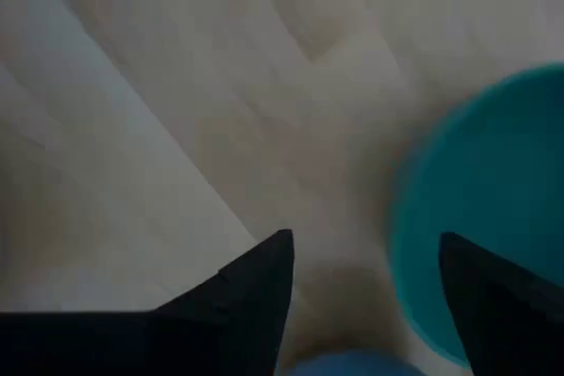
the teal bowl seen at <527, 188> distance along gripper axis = 10 centimetres
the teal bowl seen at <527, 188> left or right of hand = right
